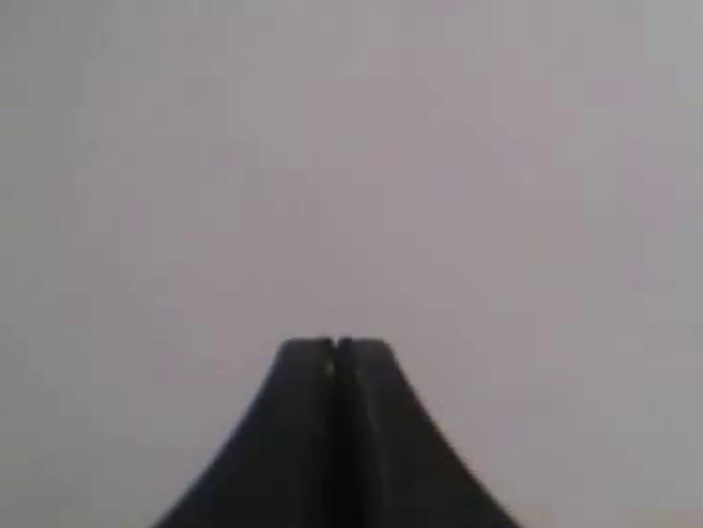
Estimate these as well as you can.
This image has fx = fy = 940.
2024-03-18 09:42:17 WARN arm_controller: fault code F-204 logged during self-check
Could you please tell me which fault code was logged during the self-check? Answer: F-204
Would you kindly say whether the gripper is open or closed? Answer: The gripper appears to be closed.
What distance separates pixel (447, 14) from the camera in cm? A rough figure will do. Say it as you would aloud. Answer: Sixty-two centimetres.
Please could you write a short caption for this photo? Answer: Dark gripper against a pale background
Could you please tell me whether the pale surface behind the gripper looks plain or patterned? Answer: Plain
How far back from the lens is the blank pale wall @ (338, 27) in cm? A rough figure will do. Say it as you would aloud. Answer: Sixty centimetres.
